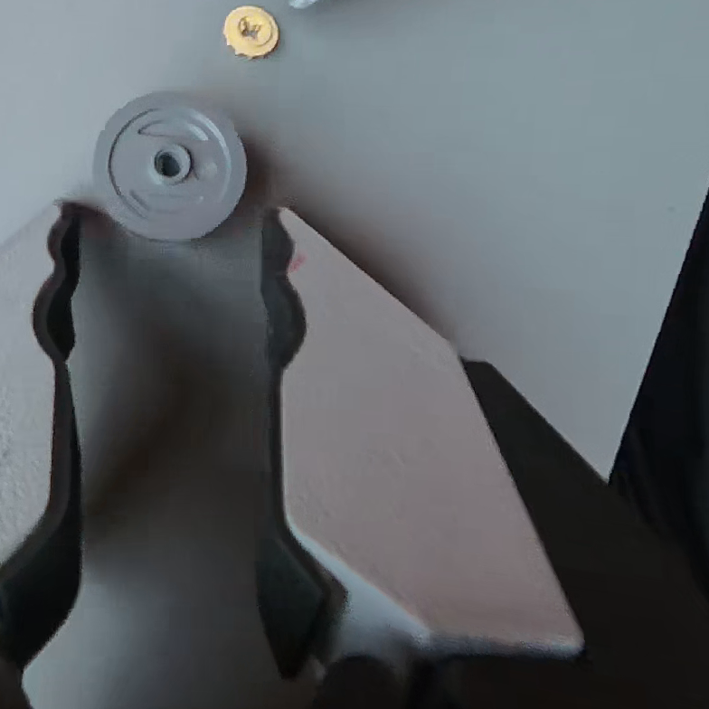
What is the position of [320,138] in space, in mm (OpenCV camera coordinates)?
(-10, -51, 169)

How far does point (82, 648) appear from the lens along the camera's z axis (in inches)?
5.33

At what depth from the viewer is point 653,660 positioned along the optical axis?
7.2cm

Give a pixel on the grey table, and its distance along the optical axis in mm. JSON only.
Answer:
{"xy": [480, 164], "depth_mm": 186}

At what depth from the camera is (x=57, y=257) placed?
10.5 cm

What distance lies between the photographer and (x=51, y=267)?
0.10 metres

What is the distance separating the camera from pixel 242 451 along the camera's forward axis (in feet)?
0.50

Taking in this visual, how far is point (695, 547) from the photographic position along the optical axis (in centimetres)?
29.2

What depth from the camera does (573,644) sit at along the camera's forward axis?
2.84 inches

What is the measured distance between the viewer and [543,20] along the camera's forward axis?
199 mm
